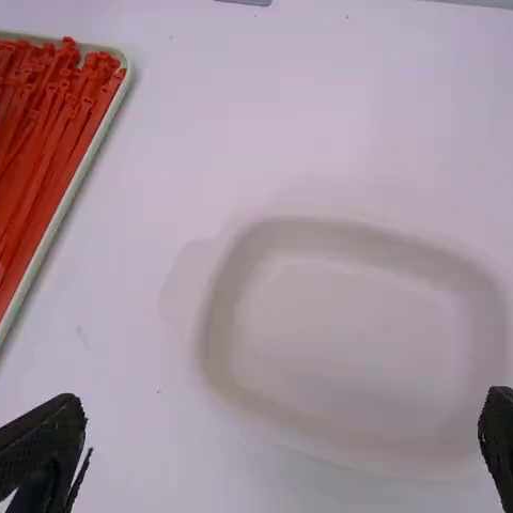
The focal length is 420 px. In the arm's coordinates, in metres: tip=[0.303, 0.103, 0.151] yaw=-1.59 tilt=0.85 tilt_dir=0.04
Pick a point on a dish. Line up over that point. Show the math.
Dish: pixel (351, 342)
Going straight down, the gripper lands at: (304, 428)
Error right in the image ≈ 0.032 m
Error up in the image ≈ 0.055 m
Image right, in the arm's axes = (cos(yaw), sin(yaw)) = (cos(-1.59), sin(-1.59)) = (-0.019, -1.000)
Image up, in the arm's axes = (-sin(yaw), cos(yaw)) = (1.000, -0.019)
Move = error right · image right + error up · image up = 0.032 · (-0.019, -1.000) + 0.055 · (1.000, -0.019) = (0.054, -0.033) m
Target = tip + move = (0.303, 0.103) + (0.054, -0.033) = (0.357, 0.070) m
Distance to move = √(0.054² + (-0.033)²) = 0.063 m
Lined up already (within 0.02 m)? 0.063 ≥ 0.02, so no
